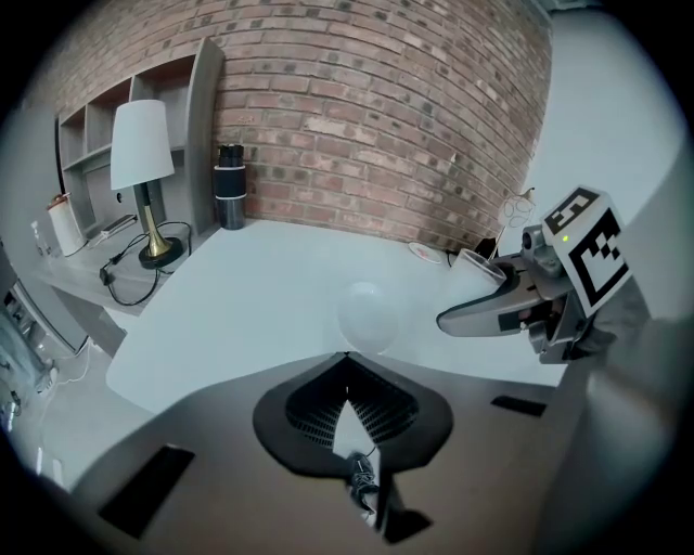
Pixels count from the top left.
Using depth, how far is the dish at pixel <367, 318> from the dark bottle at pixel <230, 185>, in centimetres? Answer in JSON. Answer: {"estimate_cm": 49.1}
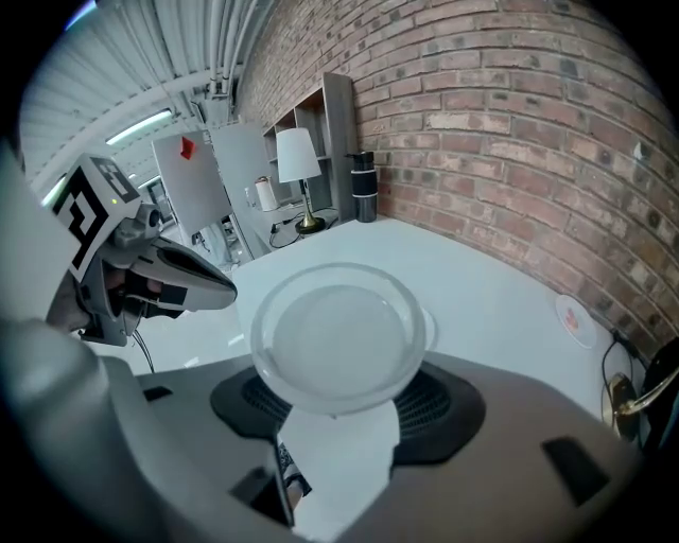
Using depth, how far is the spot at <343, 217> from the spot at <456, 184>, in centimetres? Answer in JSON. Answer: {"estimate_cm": 45.1}
